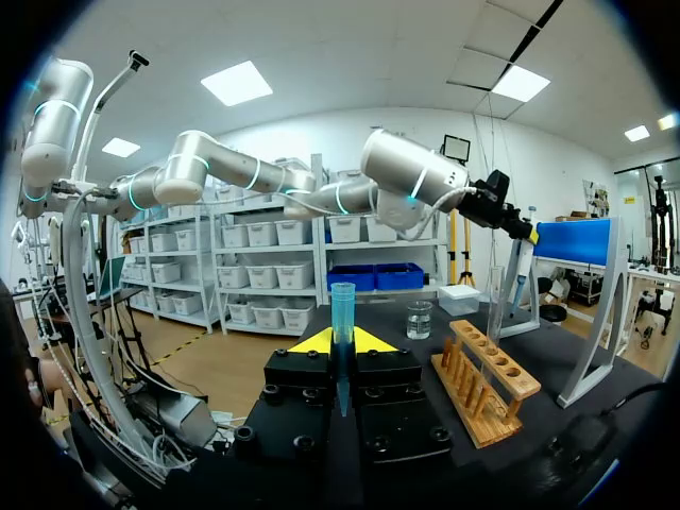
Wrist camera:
Identify the one closer to the camera: the surface at (259, 166) or the surface at (432, 254). Tell me briefly. -> It's the surface at (259, 166).
Let me know the depth of the surface at (349, 87). (in metres) Tell me briefly. -> 1.98 meters from the camera.
Would you say the surface at (474, 245) sits under 3.4 meters away from the camera? Reply YES or NO. -> YES.
I need to know which is nearer the camera, the surface at (377, 126) or the surface at (375, 292). Tell me briefly. -> the surface at (375, 292)
